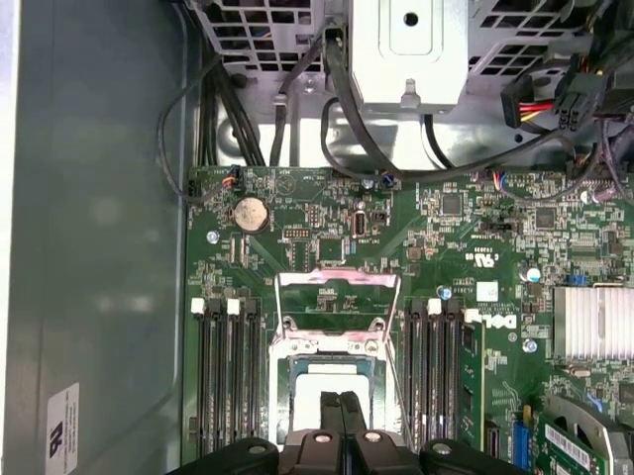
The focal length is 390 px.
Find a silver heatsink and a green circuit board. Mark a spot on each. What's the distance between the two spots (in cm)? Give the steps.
Silver heatsink: pixel (592, 317), depth ≈ 22.8 cm
Green circuit board: pixel (457, 237), depth ≈ 24.0 cm
Gap in the image plane ≈ 9.0 cm
Depth gap = 24.0 - 22.8 = 1.2 cm
Straight-line distance = √(gap in the image plane² + depth gap²) = √(9.0² + 1.2²) = 9.1 cm
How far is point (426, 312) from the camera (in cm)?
23.1
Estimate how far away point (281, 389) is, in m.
0.24
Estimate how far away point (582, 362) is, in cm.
23.5
